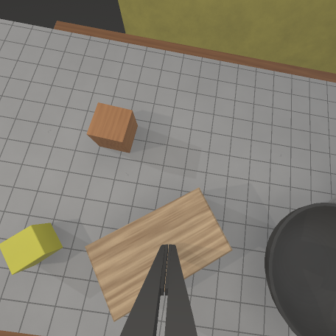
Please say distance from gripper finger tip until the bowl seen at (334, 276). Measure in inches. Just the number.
7.6

